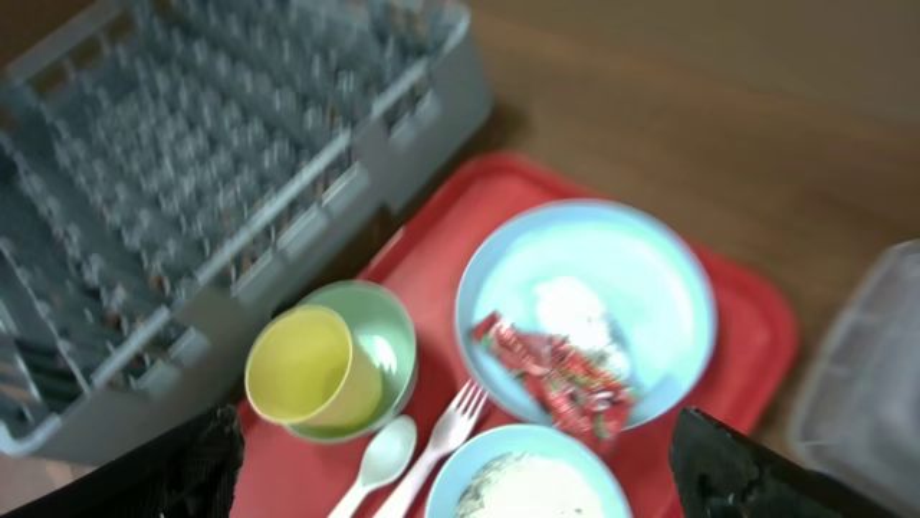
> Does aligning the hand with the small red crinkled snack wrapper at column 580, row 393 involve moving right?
Yes
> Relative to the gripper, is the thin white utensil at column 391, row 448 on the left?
Yes
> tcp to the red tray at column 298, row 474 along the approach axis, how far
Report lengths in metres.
About 0.180 m
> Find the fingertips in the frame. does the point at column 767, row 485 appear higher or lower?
Lower
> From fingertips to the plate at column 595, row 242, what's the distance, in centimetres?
About 31.8 cm
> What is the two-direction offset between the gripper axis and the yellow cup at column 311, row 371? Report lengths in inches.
Left: 4.2 in / down: 5.8 in
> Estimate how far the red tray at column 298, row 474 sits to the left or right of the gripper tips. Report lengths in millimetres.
Left: 121 mm
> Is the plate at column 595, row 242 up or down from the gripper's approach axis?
Down
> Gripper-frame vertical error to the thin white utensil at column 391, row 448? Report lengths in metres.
Down: 0.195 m
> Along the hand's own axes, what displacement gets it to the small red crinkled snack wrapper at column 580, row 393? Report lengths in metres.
Right: 0.079 m / down: 0.133 m / forward: 0.165 m
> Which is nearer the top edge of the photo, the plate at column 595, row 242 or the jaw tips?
The plate at column 595, row 242
